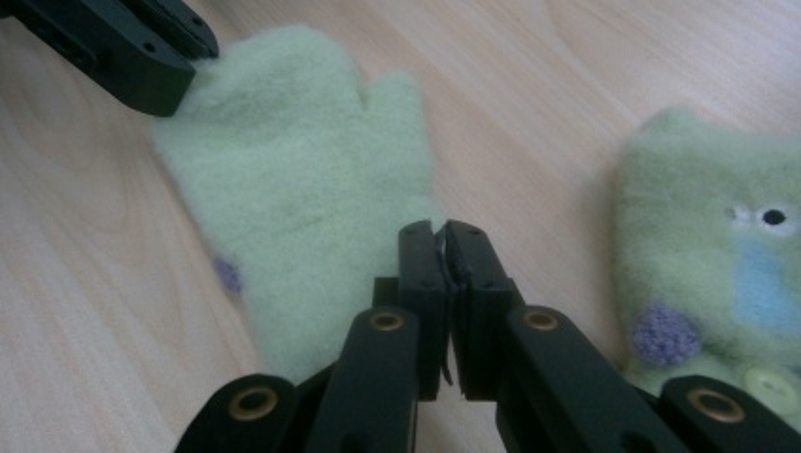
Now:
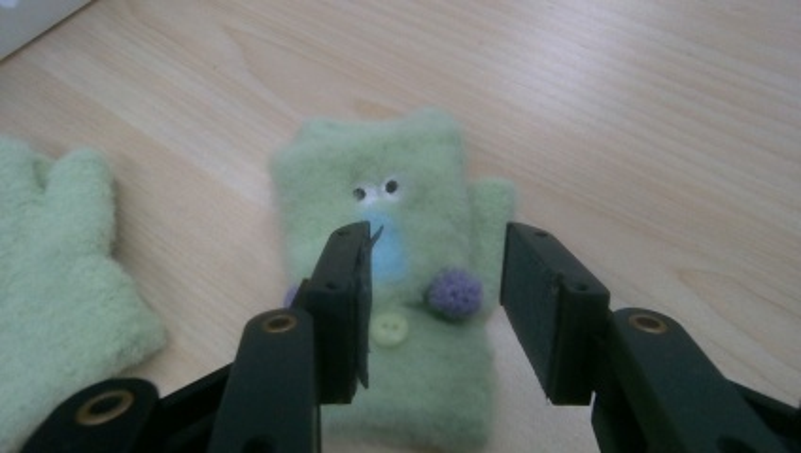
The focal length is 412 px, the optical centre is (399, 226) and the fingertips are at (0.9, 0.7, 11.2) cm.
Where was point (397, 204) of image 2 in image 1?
[782, 241]
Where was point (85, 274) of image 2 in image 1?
[419, 215]
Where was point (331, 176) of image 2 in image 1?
[716, 185]
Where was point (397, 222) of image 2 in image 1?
[782, 262]
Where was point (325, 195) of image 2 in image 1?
[704, 205]
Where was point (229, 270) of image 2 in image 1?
[531, 251]
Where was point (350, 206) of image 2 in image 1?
[726, 227]
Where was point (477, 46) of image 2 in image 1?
out of view
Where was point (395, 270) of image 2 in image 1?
[785, 323]
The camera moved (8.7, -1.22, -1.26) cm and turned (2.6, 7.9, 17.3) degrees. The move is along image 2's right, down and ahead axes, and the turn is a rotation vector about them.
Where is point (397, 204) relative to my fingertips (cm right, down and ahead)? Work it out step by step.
In image 1: (782, 241)
Lens distortion: small
Corrected for the turn = (782, 241) rotated by (-2.6, -7.9, -17.3) degrees = (679, 163)
Shift in x = 679 - 397 = 282 px
Pixels from centre = 679 - 399 = 280 px
Depth = (focal length * move right - pixels from centre * move ahead) / shift = (412 * 8.7 - 280 * (-1.26)) / 282 = (3584.4 - (-352.8)) / 282 = 3937.2 / 282 = 14.0 cm
Right of the camera = (x - centre x) * depth / focal length = (397 - 399) * 14.0 / 412 = -0.1 cm
Down from the camera = (y - centre y) * depth / focal length = (204 - 226) * 14.0 / 412 = -0.7 cm
Offset = (right, down, depth) - fingertips = (-0.1, -0.7, 14.0) - (0.9, 0.7, 11.2) = (-1.0, -1.4, 2.8) cm
Between the fingers? no
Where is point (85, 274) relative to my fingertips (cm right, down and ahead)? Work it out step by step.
In image 1: (419, 215)
Lens distortion: small
Corrected for the turn = (419, 215) rotated by (-2.6, -7.9, -17.3) degrees = (362, 237)
Shift in x = 362 - 85 = 277 px
Pixels from centre = 362 - 399 = -37 px
Depth = (focal length * move right - pixels from centre * move ahead) / shift = (412 * 8.7 - (-37) * (-1.26)) / 277 = (3584.4 - 46.62) / 277 = 3537.78 / 277 = 12.8 cm
Right of the camera = (x - centre x) * depth / focal length = (85 - 399) * 12.8 / 412 = -9.8 cm
Down from the camera = (y - centre y) * depth / focal length = (274 - 226) * 12.8 / 412 = 1.5 cm
Offset = (right, down, depth) - fingertips = (-9.8, 1.5, 12.8) - (0.9, 0.7, 11.2) = (-10.7, 0.8, 1.6) cm
Between the fingers? no
